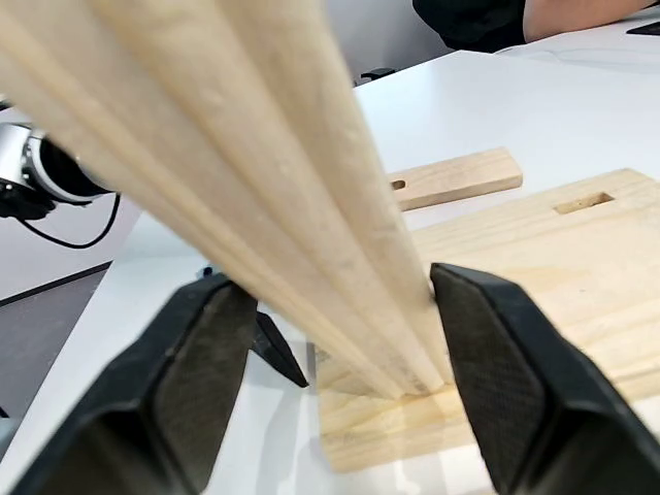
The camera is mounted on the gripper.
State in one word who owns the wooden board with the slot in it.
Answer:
Unknown
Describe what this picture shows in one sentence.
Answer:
A close-up view from a gripper shows its two dark fingers around long pale wooden pieces whose ends meet a flat wooden board, with another piece of wood, part of a robot arm and a person's arm visible around a white table.
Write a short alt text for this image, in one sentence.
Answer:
Black gripper fingers hold light wooden pieces above a wooden board on a white table.
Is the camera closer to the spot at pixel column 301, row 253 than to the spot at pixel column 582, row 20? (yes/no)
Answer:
Yes.
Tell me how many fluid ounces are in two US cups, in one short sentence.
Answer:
Two US cups are 16 US fluid ounces.
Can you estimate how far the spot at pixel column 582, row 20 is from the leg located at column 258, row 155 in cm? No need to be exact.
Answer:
89
